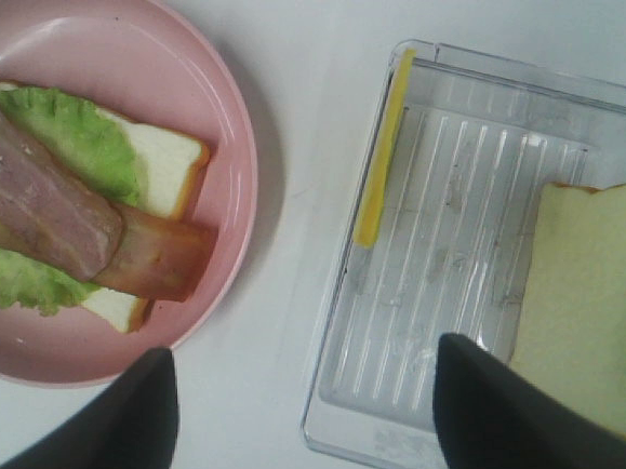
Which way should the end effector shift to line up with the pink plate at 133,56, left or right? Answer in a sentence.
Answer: With the gripper as reference, the pink plate at 133,56 sits to the left.
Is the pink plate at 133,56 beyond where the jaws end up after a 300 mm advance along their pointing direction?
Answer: no
